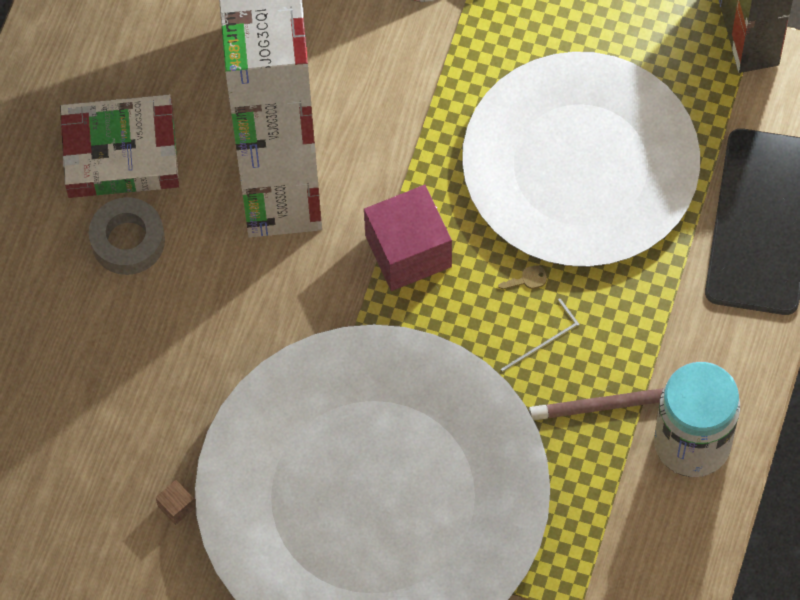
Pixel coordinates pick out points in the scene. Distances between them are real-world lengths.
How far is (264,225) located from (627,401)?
0.318 m

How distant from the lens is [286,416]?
8.135 ft

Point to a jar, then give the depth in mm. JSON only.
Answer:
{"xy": [697, 419], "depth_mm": 2378}

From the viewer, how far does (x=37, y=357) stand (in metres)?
2.514

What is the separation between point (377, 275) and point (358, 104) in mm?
153

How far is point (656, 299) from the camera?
2523mm

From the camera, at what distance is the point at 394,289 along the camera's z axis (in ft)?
8.293

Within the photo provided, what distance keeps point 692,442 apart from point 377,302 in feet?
0.948

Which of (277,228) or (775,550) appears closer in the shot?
(277,228)

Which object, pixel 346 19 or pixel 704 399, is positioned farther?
pixel 346 19

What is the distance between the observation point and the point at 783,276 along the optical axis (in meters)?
2.524

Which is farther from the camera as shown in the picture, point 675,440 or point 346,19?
point 346,19

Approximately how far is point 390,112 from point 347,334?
20.7 centimetres

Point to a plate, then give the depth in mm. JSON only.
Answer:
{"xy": [581, 158], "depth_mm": 2568}

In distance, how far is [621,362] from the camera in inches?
98.52

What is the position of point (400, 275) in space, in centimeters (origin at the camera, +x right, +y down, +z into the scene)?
(0.0, -1.9, 250.8)

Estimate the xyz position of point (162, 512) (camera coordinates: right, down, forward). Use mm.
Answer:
(-182, 163, 2462)

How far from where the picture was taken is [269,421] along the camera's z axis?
8.123ft

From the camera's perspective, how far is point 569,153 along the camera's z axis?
8.431 ft
